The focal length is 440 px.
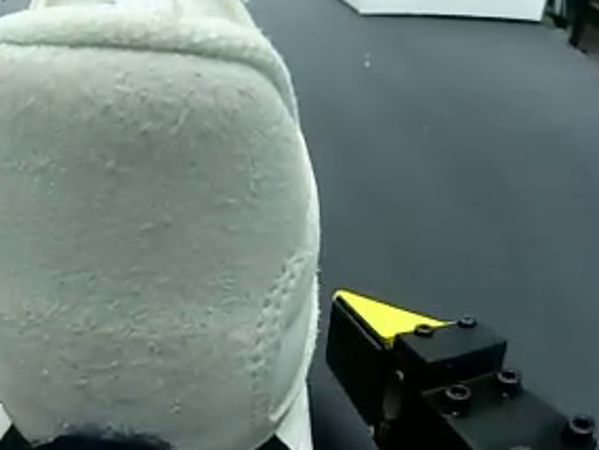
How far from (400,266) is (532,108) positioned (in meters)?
0.219

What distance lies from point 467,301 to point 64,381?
154 mm

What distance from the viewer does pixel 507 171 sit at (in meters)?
0.244

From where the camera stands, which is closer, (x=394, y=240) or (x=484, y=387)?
(x=484, y=387)

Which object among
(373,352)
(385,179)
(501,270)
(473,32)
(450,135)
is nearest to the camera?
(373,352)

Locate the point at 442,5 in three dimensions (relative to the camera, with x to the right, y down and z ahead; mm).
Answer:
(173, -229, 437)

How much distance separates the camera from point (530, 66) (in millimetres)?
379

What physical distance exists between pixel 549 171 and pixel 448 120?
7.7 cm

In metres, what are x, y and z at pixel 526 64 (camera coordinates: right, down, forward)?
(0.237, -0.141, 0.384)

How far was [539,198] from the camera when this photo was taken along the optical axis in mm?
228

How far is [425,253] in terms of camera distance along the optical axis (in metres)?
0.190

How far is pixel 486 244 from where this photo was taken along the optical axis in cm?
19.7

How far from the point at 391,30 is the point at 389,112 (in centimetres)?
16.5

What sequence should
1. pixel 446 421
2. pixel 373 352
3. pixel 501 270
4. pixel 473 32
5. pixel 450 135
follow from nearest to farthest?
pixel 446 421
pixel 373 352
pixel 501 270
pixel 450 135
pixel 473 32

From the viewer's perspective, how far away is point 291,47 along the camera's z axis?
0.331 m

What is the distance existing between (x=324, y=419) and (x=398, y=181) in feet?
0.422

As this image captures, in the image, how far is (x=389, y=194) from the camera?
215 millimetres

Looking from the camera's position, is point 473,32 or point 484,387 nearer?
point 484,387

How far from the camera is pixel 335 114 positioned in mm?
262

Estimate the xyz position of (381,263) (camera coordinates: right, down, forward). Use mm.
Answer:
(34, 17, 182)

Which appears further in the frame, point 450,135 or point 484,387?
point 450,135

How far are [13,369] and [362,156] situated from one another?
201mm

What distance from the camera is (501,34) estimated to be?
0.440 meters
